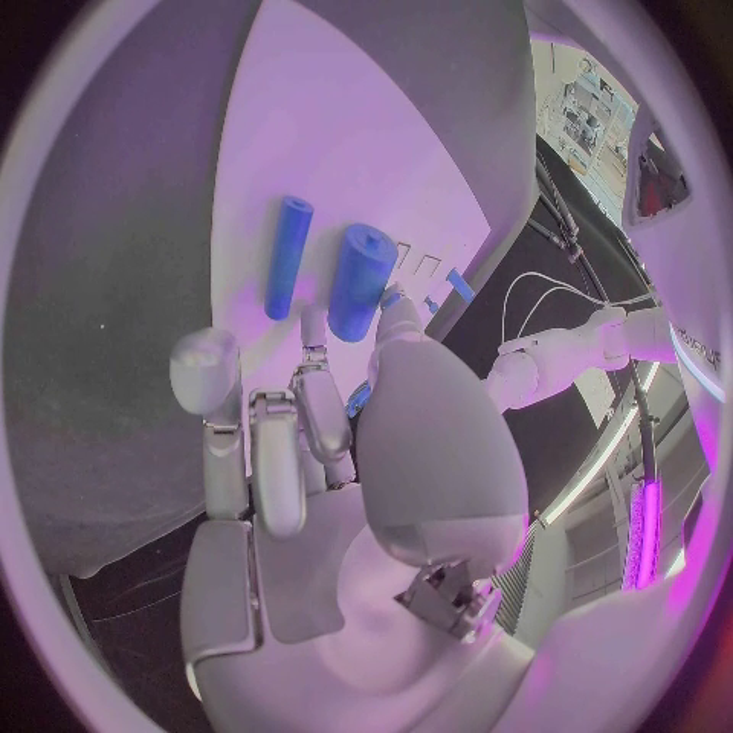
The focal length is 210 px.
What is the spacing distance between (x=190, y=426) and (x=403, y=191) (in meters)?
0.214

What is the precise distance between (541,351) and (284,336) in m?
0.434

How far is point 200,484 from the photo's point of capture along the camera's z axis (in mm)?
212

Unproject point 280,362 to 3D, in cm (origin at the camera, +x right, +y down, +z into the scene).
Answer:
(-6.2, -0.2, 15.7)

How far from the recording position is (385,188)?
0.349ft

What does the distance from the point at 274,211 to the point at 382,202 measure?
0.068m

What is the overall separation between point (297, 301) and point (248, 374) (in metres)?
0.058

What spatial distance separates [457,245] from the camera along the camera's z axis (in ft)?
0.758

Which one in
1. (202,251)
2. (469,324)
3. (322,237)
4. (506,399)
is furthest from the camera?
(469,324)

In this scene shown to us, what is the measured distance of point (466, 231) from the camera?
0.221m

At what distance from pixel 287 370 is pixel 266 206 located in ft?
0.378

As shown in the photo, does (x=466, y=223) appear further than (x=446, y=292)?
No

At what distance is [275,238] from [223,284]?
31 mm

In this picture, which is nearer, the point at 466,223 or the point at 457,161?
the point at 457,161

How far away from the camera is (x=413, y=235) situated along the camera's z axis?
0.158m

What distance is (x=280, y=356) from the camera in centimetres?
15.2

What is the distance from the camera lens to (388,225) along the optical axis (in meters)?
0.131

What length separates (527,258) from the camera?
549mm

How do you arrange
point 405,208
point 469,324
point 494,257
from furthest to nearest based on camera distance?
point 469,324 → point 494,257 → point 405,208

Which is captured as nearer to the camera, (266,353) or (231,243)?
(231,243)

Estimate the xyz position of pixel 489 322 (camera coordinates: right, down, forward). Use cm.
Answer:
(49.5, -13.2, 69.0)

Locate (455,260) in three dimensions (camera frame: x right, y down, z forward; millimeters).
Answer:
(138, -121, 261)

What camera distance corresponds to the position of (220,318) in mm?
94
